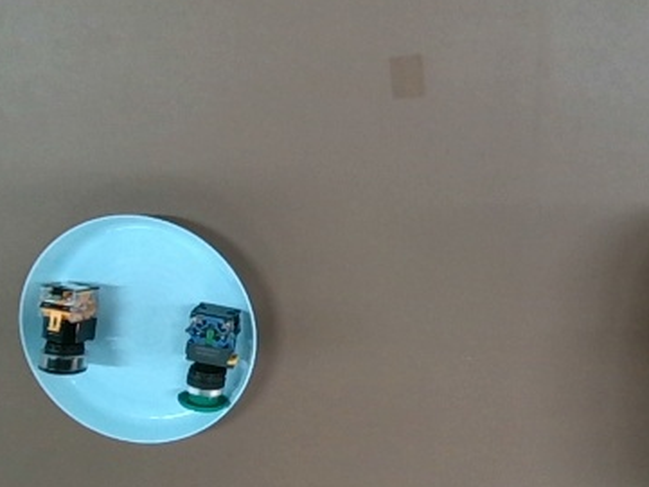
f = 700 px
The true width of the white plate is 17.8 cm.
